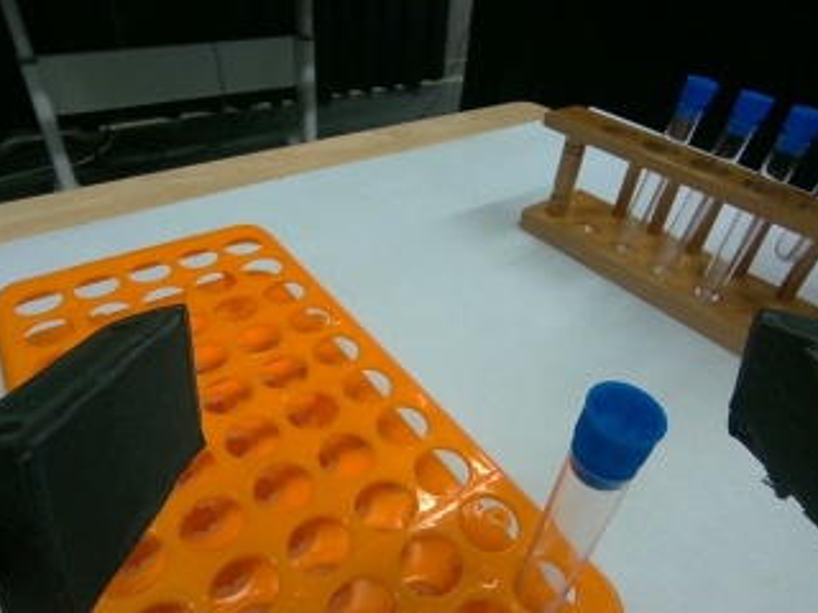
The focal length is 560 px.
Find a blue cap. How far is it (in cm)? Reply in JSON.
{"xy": [619, 427], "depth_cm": 10.8}
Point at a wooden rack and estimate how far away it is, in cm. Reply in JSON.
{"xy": [571, 220], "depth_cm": 39.3}
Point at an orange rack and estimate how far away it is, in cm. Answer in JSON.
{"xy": [346, 509], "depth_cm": 16.6}
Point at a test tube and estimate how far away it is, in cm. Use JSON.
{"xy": [803, 121], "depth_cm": 26.8}
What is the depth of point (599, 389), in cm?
11.5
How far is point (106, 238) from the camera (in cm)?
35.5
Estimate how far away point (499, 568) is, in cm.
15.5
